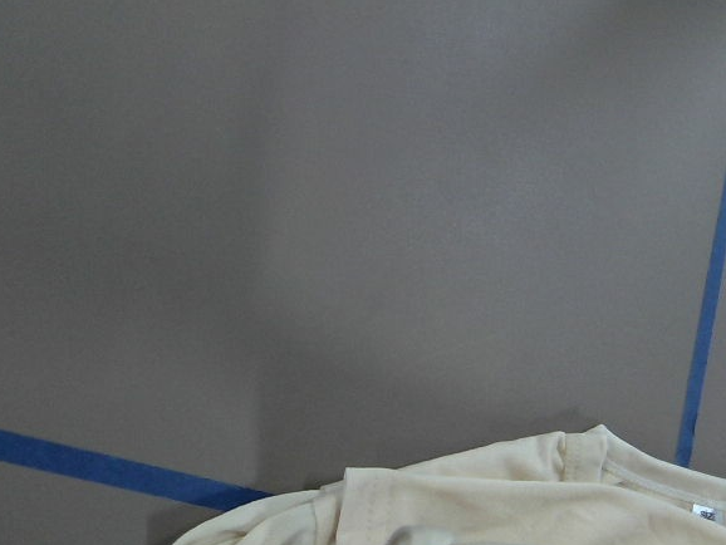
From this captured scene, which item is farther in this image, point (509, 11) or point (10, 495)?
point (509, 11)

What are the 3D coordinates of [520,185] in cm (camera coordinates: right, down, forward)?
(7.3, -4.1, 27.2)

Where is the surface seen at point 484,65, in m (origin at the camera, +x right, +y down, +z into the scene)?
(0.056, -0.096, 0.272)

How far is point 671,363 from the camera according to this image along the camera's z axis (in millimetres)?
289

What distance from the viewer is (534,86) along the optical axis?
0.916ft

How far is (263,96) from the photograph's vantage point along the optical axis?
9.37 inches

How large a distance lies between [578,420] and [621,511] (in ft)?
0.144

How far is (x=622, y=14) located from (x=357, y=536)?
11.07 inches

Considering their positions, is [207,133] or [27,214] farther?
[207,133]

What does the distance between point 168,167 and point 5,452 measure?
0.115m

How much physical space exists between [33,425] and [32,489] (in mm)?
22

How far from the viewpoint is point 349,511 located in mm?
226

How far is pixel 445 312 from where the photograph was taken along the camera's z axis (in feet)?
0.832

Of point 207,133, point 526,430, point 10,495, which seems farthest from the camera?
point 526,430

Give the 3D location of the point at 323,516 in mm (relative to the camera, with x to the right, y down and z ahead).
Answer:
(-15, 94, 223)

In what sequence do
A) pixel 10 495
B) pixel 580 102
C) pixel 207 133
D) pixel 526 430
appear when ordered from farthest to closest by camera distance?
pixel 580 102
pixel 526 430
pixel 207 133
pixel 10 495

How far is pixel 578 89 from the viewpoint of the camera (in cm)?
28.7

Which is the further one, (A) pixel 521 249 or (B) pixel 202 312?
(A) pixel 521 249

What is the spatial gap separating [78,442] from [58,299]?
5.1cm

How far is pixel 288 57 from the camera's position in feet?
0.797

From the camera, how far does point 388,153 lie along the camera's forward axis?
253 mm

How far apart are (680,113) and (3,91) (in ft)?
1.019

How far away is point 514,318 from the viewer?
264mm
